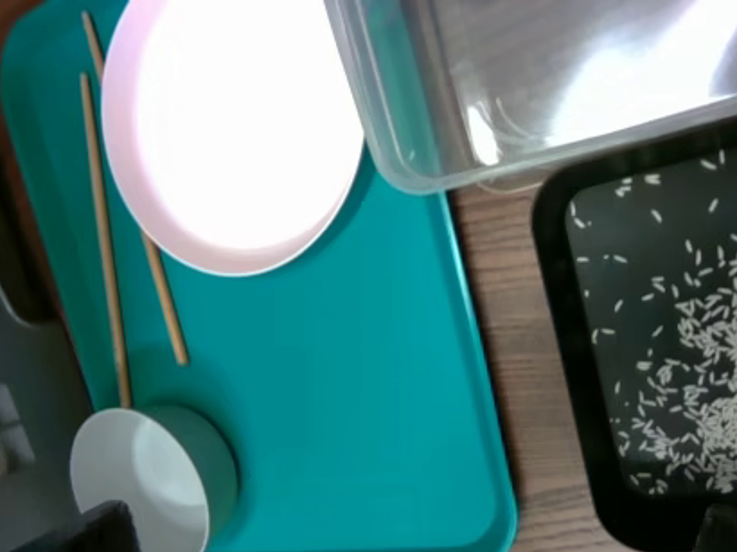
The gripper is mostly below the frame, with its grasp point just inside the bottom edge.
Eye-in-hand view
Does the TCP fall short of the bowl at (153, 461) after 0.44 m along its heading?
no

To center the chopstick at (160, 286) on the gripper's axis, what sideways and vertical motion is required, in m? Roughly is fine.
left by 0.18, down by 0.07

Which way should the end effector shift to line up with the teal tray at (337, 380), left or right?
left

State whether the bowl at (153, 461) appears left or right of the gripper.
left

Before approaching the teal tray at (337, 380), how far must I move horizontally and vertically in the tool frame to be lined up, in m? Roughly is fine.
left by 0.05, down by 0.11

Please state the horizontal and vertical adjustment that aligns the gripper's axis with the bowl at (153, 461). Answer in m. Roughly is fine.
left by 0.20, down by 0.20

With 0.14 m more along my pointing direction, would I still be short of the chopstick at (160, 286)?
yes

